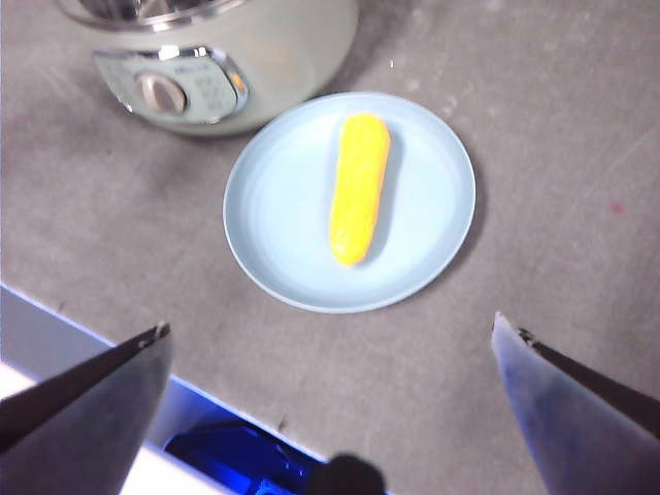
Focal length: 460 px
How far is the corn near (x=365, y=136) from where the picture was taken?
36.7 centimetres
In gripper terms, how much left/right and up/down until the tool tip points at the corn?
2.2 centimetres right, 2.0 centimetres up
Still short of the plate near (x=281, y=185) after the jaws advance 53 centimetres straight ahead? (yes/no)
no
My hand camera: how far up or down to the knob from my aim?
5.2 centimetres up
Compared with the jaws, is the plate on the left or the right?
left
Quick one: lateral offset from the jaws to the knob?
13.6 centimetres left
How far ahead, along the approach direction, is the knob from the gripper fingers?
26.6 centimetres
